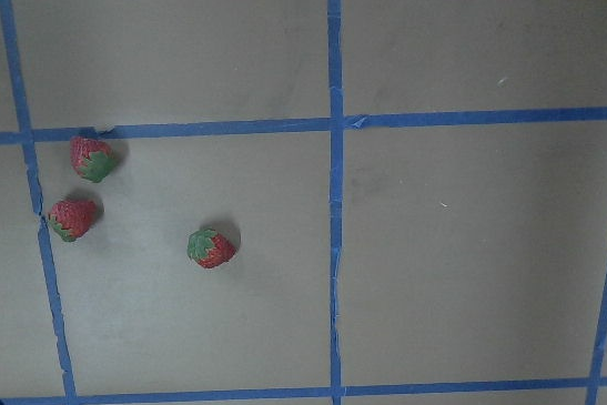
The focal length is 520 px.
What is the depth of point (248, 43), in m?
0.382
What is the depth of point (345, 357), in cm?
45.8
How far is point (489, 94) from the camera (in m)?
0.393
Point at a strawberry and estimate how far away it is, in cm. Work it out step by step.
Pixel: (210, 249)
Endpoints: (193, 234), (221, 262)
Apparent size = √((221 - 193)² + (262 - 234)²) = 40 px
Real size ≈ 3.1 cm
Depth = focal length × real size / apparent size = 520 × 3.1 / 40 = 40.3 cm
